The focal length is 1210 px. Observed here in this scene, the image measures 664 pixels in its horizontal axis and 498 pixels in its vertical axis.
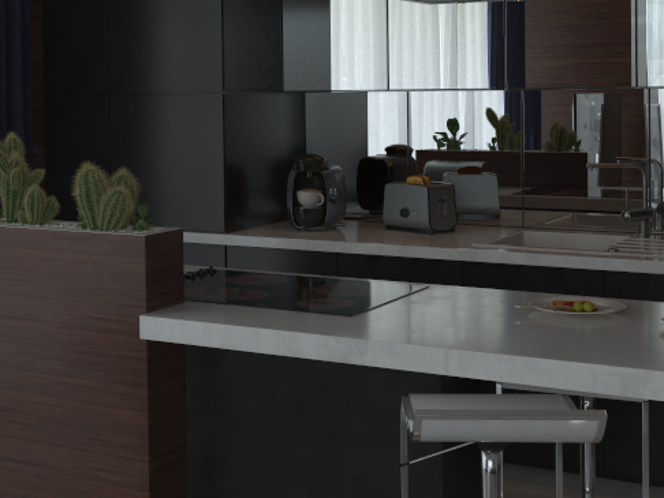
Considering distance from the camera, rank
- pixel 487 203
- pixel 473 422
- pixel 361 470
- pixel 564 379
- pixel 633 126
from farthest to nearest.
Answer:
pixel 487 203 → pixel 633 126 → pixel 361 470 → pixel 564 379 → pixel 473 422

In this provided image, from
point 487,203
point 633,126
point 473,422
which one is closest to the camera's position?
point 473,422

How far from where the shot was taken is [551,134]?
4.85 meters

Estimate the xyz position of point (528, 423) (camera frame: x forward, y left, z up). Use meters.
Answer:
(2.44, -0.38, -0.34)

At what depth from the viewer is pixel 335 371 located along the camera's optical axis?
3112mm

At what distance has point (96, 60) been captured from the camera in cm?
500

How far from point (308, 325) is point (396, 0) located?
224cm

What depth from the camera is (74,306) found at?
325cm

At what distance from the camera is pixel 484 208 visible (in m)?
5.01

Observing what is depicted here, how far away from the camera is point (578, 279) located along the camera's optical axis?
165 inches

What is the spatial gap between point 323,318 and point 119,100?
223cm

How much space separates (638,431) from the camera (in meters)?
4.16

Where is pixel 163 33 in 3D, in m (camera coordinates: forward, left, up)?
(4.83, 0.69, 0.88)

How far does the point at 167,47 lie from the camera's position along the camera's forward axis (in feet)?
15.8

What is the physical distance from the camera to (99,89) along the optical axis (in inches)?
197

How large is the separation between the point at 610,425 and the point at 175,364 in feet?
5.42

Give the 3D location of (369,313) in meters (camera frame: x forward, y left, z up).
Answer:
(3.15, -0.09, -0.16)

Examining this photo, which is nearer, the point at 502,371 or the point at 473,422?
the point at 473,422

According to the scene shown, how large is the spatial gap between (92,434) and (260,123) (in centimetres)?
203

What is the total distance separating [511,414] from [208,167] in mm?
2609

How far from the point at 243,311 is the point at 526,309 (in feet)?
2.40

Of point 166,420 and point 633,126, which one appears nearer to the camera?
point 166,420

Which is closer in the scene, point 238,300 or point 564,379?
point 564,379
